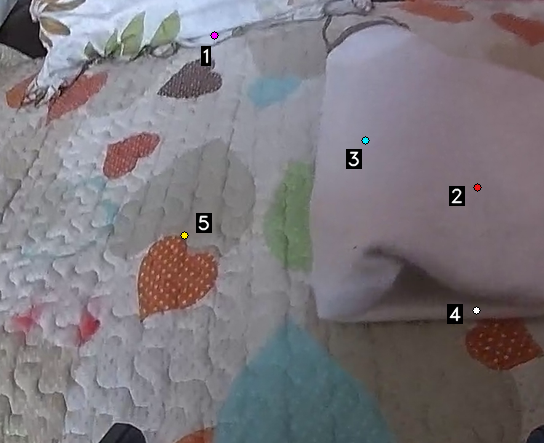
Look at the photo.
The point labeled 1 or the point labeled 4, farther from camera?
the point labeled 1
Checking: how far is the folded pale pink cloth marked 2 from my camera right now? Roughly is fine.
22 cm
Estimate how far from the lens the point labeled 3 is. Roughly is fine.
26 cm
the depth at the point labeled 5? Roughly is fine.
30 cm
